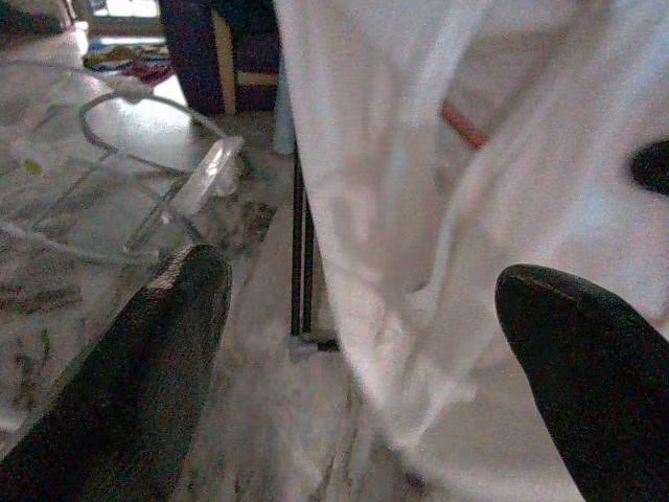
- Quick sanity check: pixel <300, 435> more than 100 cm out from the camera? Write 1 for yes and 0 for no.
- 0
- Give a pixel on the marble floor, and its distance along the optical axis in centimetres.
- <64, 283>, 92.5 cm
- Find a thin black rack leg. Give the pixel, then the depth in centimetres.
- <300, 251>, 76.7 cm
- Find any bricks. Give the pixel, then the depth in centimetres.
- This photo doesn't show any bricks.
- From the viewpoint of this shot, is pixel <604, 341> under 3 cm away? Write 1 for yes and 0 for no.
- 0
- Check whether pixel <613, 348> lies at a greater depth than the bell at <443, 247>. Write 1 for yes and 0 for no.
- The camera can't see the bell from here.
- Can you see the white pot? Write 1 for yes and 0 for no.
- 0
